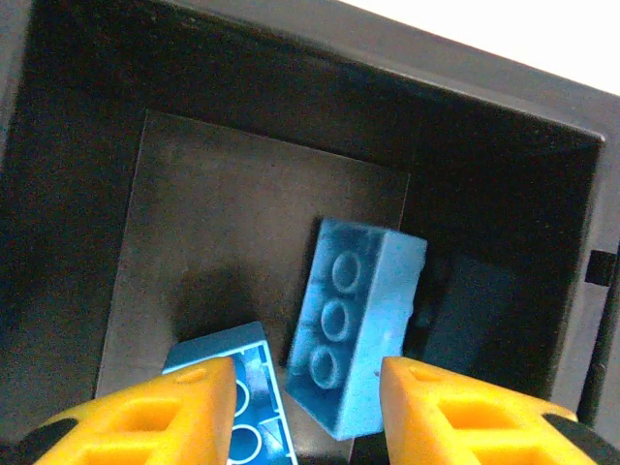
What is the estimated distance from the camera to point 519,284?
0.291 ft

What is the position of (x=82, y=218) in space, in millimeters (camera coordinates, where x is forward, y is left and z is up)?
(88, 51, 4)

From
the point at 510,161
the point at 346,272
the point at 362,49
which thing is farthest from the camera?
the point at 346,272

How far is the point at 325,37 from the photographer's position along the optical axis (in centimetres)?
6.1

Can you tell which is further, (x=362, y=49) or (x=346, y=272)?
(x=346, y=272)

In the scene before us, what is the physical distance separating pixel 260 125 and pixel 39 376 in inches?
3.43

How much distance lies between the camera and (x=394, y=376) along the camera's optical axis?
0.259 ft

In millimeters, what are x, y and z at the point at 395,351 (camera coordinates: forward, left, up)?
(119, -29, -37)

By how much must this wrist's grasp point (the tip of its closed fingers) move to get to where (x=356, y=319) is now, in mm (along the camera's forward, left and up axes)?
(21, -15, 10)

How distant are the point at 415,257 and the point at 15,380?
103mm

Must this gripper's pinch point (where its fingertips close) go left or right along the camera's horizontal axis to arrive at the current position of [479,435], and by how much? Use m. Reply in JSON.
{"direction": "right", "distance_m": 0.026}

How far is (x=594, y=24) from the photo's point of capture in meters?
0.16

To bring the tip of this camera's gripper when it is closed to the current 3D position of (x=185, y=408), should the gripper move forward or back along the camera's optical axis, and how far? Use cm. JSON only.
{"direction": "back", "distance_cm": 2.6}

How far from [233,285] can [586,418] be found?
10.4cm

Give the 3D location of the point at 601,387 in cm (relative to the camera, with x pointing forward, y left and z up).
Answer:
(7.8, -6.2, -3.2)

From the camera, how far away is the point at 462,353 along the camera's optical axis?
103 mm

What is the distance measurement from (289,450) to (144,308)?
6.7 cm

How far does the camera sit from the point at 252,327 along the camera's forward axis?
13.0cm

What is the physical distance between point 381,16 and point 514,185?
0.06 meters

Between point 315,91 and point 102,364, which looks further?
point 102,364

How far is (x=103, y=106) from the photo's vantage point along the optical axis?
0.09 meters

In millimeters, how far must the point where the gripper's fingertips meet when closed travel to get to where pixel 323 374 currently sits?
32

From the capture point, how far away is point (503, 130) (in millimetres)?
80

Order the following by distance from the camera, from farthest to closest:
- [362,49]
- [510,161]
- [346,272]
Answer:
[346,272] > [510,161] > [362,49]

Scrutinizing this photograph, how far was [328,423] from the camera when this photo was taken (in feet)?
0.38

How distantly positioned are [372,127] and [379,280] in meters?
0.04

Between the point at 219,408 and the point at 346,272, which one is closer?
the point at 219,408
